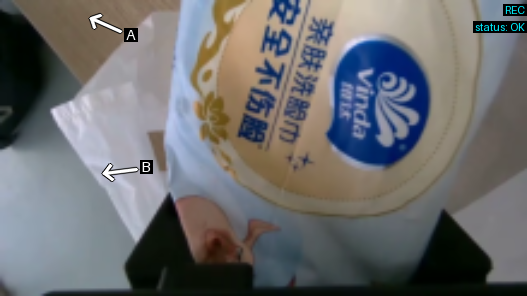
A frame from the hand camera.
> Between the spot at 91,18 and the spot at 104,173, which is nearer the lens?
The spot at 104,173
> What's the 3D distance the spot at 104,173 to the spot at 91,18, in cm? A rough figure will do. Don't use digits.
Nineteen centimetres
